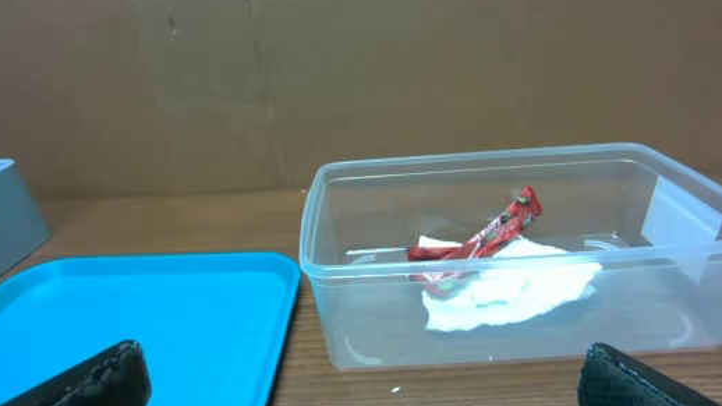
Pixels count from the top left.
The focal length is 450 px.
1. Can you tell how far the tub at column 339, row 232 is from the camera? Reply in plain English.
From where the picture was taken, the tub at column 339, row 232 is about 18.3 inches away.
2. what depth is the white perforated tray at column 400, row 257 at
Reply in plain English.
There isn't a white perforated tray in this view.
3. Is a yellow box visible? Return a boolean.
False
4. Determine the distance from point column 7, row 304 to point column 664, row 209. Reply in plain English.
The distance of point column 7, row 304 from point column 664, row 209 is about 24.6 inches.
